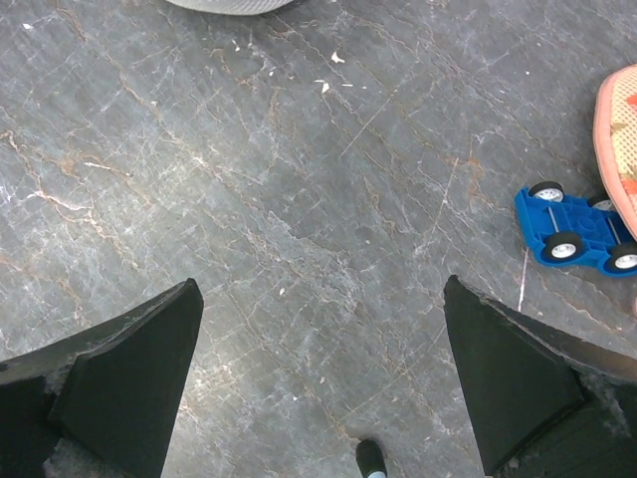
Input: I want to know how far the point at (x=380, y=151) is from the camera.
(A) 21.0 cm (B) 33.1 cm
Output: B
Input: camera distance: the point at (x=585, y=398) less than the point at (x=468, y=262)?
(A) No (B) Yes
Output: B
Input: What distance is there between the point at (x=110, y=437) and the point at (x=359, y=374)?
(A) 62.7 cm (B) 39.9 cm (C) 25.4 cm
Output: C
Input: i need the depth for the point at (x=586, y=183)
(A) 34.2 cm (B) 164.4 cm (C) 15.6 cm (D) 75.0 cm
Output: A
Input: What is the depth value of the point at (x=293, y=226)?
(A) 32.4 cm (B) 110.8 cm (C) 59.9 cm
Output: A
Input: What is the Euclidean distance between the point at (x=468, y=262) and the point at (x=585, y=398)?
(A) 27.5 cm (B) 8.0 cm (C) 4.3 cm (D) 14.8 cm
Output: A
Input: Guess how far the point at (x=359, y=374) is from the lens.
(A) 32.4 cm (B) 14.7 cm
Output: A
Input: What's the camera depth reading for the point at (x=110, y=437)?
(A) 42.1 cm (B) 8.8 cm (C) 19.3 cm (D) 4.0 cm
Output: B
